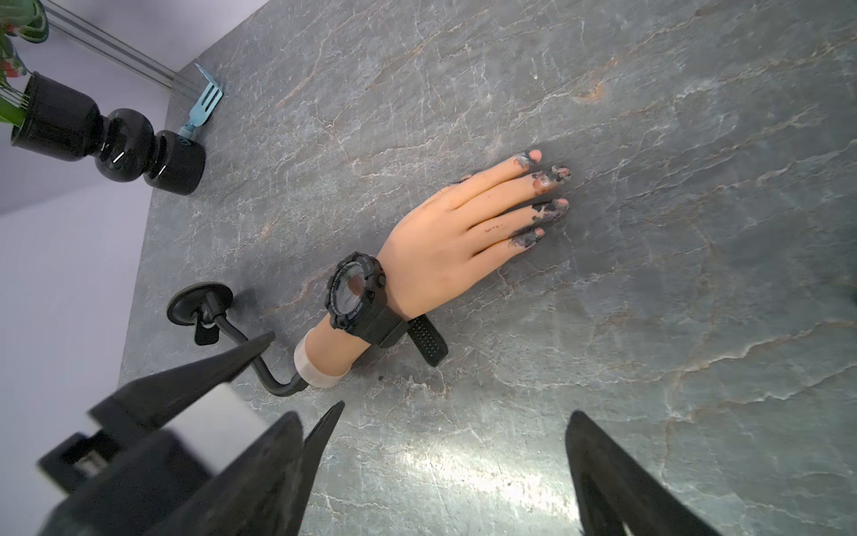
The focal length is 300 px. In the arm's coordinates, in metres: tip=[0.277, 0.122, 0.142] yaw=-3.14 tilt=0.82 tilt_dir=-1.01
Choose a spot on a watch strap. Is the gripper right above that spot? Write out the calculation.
Watch strap: at (430, 343)
Spot straight below the gripper: (525, 376)
Error right in the picture ≈ -0.070 m
Error up in the picture ≈ 0.019 m
Picture right, in the arm's axes = (cos(yaw), sin(yaw)) = (cos(-3.14), sin(-3.14)) = (-1.000, -0.002)
Picture up, in the arm's axes = (-sin(yaw), cos(yaw)) = (0.002, -1.000)
Move = error right * picture right + error up * picture up = -0.070 * (-1.000, -0.002) + 0.019 * (0.002, -1.000) = (0.070, -0.019) m
New position = tip + move = (0.277, 0.122) + (0.070, -0.019) = (0.347, 0.103) m
Distance to move = sqrt(0.070^2 + (-0.019)^2) = 0.073 m
Lined up (within 0.02 m)? 0.073 >= 0.02, so no
